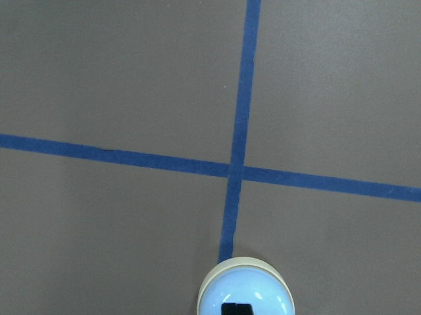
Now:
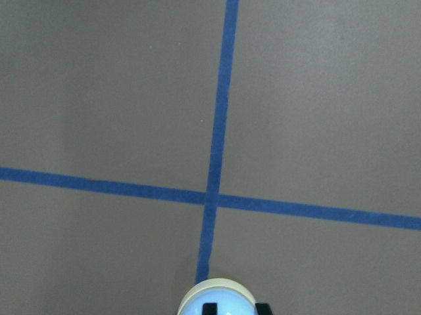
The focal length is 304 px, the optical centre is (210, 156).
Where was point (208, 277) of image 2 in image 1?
[233, 255]
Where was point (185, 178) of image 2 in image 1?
[206, 148]
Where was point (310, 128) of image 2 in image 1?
[344, 95]
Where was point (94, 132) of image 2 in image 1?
[107, 97]
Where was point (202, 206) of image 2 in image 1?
[226, 179]
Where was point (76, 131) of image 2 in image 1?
[87, 96]
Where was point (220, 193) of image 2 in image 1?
[245, 165]
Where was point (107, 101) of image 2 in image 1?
[122, 63]
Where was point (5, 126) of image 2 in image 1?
[9, 90]
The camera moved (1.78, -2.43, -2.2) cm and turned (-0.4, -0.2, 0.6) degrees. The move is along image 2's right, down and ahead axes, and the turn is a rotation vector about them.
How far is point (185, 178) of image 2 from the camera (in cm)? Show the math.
In image 1: (206, 148)
Lens distortion: small
Corrected for the turn = (206, 148) rotated by (0.4, 0.2, -0.6) degrees = (207, 146)
Parallax in y = 146 − 178 = -32 px
Pixels from centre = 146 − 156 = -10 px
Depth = (focal length × move down − pixels from centre × move ahead) / parallax = (304 × (-2.43) − (-10) × (-2.2)) / (-32) = (-738.72 − 22) / (-32) = -760.72 / (-32) = 23.8 cm
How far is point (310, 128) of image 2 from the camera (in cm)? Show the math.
In image 1: (344, 95)
Lens distortion: small
Corrected for the turn = (344, 95) rotated by (0.4, 0.2, -0.6) degrees = (345, 91)
Parallax in y = 91 − 128 = -37 px
Pixels from centre = 91 − 156 = -65 px
Depth = (focal length × move down − pixels from centre × move ahead) / parallax = (304 × (-2.43) − (-65) × (-2.2)) / (-37) = (-738.72 − 143) / (-37) = -881.72 / (-37) = 23.8 cm
